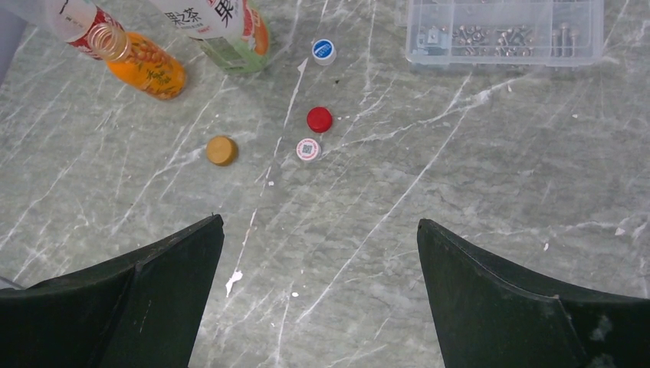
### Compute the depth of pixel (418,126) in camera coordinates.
About 410 mm.

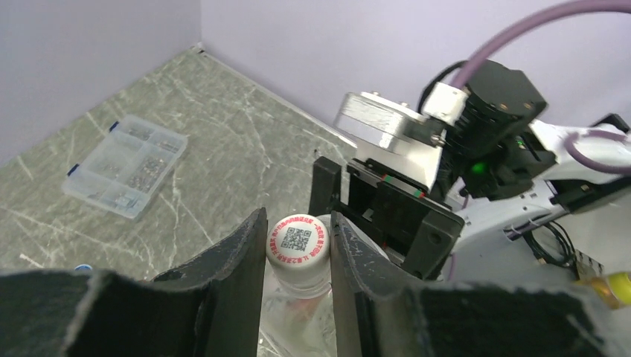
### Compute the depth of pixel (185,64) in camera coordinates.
About 846 mm.

